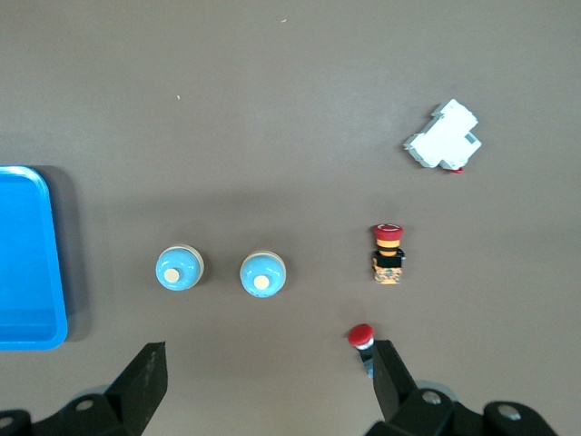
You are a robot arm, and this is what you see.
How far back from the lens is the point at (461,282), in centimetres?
50.0 cm

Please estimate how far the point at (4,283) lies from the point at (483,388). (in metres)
0.735 m

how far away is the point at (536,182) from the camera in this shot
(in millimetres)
471 mm

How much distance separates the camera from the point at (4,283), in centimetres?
51.5 cm

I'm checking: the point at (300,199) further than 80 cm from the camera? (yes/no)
no

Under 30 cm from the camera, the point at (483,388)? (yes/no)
no

